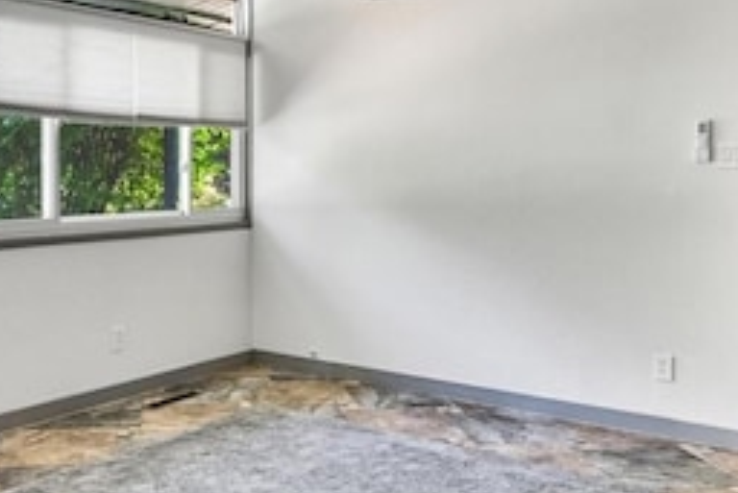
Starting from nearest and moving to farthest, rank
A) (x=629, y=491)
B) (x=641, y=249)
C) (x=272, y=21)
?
(x=629, y=491) → (x=641, y=249) → (x=272, y=21)

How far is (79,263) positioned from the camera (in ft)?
14.4

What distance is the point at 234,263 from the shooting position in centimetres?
537

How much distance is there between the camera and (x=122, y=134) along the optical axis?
15.9ft

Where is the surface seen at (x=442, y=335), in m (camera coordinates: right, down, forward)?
(0.37, 0.46, 4.83)

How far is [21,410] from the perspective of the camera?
414cm

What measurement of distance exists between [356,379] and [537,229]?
1423mm

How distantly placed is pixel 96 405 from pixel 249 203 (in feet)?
5.26

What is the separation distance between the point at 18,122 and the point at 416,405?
2527 mm

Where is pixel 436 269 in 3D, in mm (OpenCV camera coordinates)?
(347, 105, 4812)

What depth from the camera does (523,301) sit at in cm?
457

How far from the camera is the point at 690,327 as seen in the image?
4.15m

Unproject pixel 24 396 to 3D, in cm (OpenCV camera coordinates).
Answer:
(-168, 72, 415)

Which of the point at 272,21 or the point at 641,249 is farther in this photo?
the point at 272,21

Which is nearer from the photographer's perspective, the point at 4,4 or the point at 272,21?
the point at 4,4

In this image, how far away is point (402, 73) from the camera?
189 inches

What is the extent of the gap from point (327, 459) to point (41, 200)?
1.98 metres

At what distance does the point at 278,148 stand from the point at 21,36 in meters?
1.78

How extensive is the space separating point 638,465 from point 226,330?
2.50m

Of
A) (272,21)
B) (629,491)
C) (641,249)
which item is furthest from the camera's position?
(272,21)

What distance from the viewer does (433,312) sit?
191 inches

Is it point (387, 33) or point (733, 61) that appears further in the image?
point (387, 33)

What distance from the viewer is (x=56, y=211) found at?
4430mm
